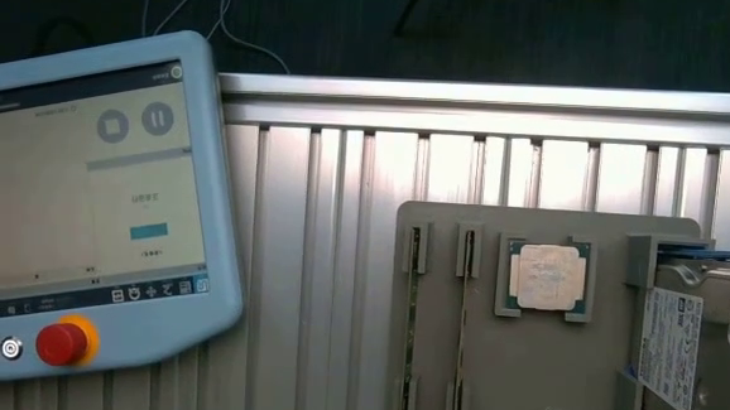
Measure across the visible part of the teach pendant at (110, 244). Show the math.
True size ≈ 22.6 cm
Edges: (88, 50), (124, 366)
Apparent size = sqrt((124 - 88)^2 + (366 - 50)^2) = 318 px
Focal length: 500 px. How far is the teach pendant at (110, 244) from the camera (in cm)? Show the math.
Depth = focal length * true size / apparent size = 500 * 22.6 / 318 = 35.5 cm
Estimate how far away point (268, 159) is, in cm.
37.2
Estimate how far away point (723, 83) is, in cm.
108.3
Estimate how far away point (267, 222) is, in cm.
37.3
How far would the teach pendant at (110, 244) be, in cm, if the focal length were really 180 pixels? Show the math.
Depth = focal length * true size / apparent size = 180 * 22.6 / 318 = 12.8 cm
